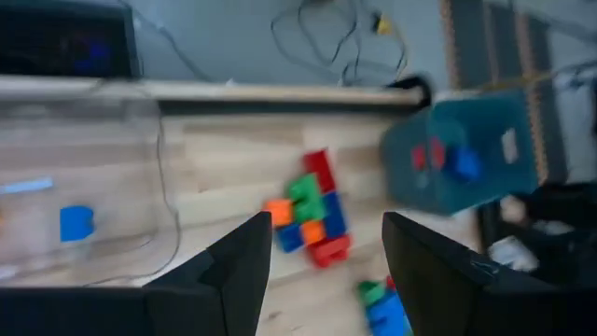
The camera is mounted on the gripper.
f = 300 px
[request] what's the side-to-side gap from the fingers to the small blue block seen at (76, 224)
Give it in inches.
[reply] 8.9 left
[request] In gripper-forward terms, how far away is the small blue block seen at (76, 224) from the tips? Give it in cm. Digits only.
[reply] 15.6
